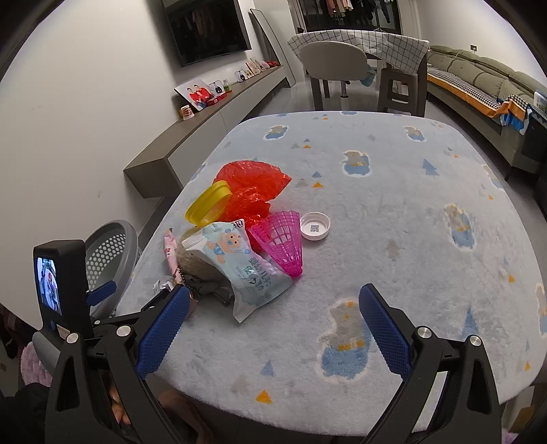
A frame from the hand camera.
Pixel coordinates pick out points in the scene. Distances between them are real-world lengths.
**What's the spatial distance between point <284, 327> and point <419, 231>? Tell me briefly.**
About 212 mm, straight-line.

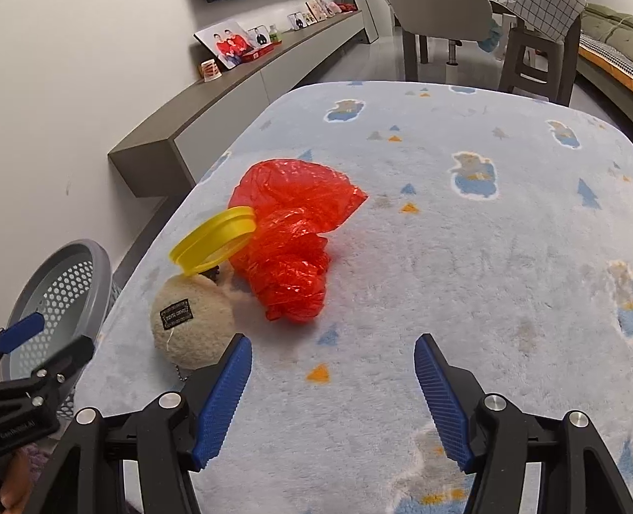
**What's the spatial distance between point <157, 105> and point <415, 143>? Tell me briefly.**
About 1030 mm, straight-line.

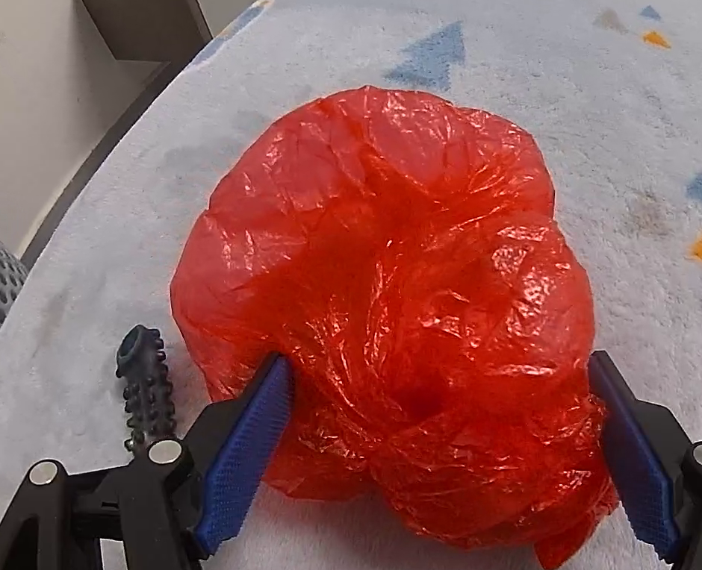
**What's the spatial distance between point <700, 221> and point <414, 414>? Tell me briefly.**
About 133 mm, straight-line.

